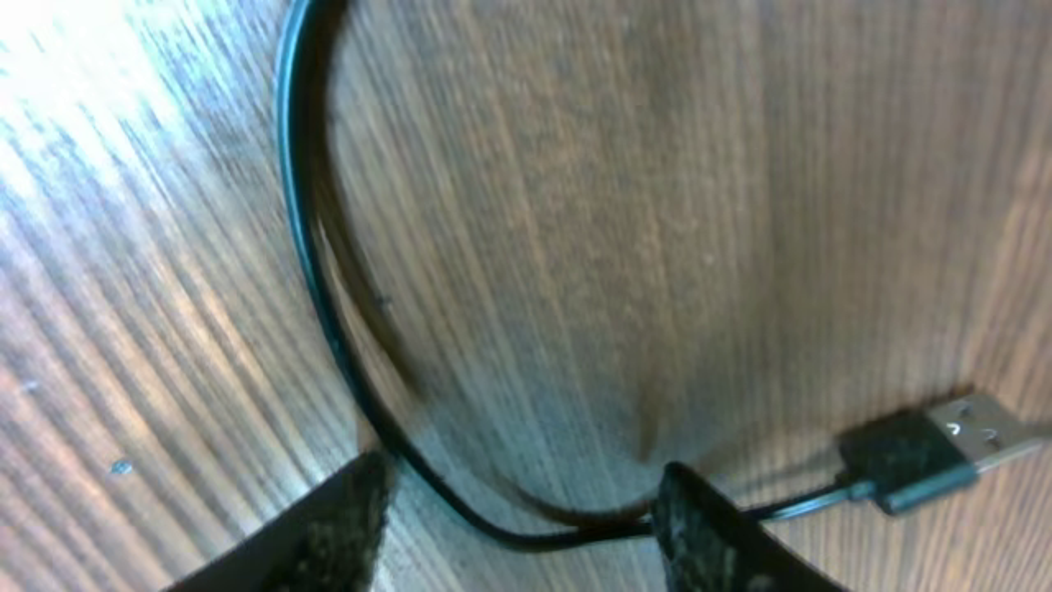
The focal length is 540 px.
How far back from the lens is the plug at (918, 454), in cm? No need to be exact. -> 10 cm.
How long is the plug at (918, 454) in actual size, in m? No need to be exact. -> 0.03 m.
